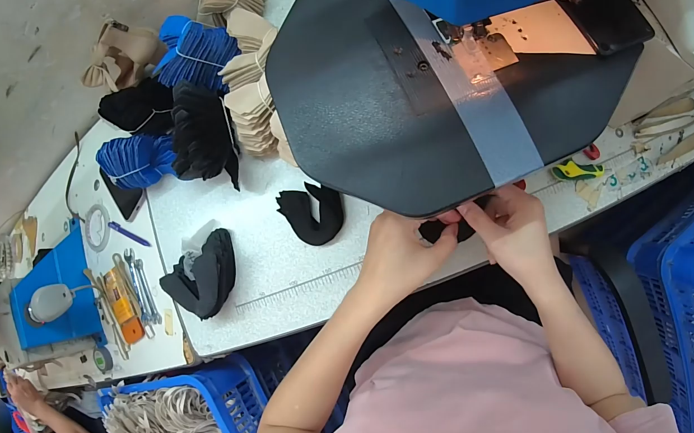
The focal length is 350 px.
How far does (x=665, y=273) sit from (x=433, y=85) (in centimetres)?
55.4

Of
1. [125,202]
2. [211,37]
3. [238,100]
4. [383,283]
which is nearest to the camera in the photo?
[383,283]

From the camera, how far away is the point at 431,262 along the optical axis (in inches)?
11.92

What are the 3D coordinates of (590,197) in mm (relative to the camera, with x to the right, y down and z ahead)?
(298, -25, 346)

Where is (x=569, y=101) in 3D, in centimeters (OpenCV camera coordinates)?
(15.9, -8.4, 19.9)

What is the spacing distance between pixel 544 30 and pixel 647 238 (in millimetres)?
602

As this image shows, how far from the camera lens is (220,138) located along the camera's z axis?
0.416 metres

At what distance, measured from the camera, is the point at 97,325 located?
1.833ft

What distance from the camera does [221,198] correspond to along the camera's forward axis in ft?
1.569

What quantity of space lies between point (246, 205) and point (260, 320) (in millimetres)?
161

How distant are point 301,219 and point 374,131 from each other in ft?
0.690

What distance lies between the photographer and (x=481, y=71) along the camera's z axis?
217 mm

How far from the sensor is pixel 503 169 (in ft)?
0.691

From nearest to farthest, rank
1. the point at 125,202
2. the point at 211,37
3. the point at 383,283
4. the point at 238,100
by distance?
the point at 383,283 < the point at 238,100 < the point at 211,37 < the point at 125,202

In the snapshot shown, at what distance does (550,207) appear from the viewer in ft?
1.187

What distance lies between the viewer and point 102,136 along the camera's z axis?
1.998 feet

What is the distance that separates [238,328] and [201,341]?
0.082 meters

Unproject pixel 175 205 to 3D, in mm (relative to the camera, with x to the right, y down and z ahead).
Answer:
(-274, -19, 502)

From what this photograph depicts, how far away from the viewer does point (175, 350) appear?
19.69 inches

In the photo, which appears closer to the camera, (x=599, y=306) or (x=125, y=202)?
(x=125, y=202)

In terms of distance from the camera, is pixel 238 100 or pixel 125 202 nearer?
pixel 238 100

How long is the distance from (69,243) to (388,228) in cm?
68.3

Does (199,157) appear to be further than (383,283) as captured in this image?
Yes
